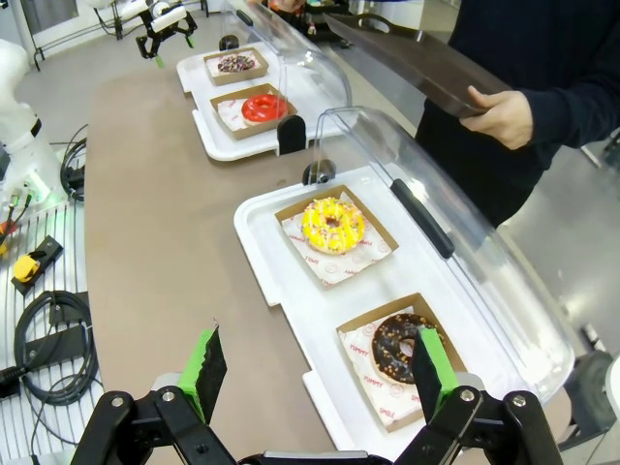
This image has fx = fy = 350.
**Between pixel x=106, y=251 and pixel x=243, y=48, which is at greater depth?**
pixel x=243, y=48

**Between pixel x=571, y=253 and pixel x=413, y=196, which is at greater depth?**
pixel x=571, y=253

**Between pixel x=574, y=156 and pixel x=289, y=354, which is at greater depth?**
pixel x=574, y=156

**Depth estimate for pixel x=560, y=401, please. (Unit: meters)**
0.386 meters

**How far is it from pixel x=413, y=196 over to pixel x=574, y=156, in meters?**
2.911 meters

**how far is it pixel x=289, y=354 to pixel x=243, y=48
(Unit: meters)**
0.800 meters

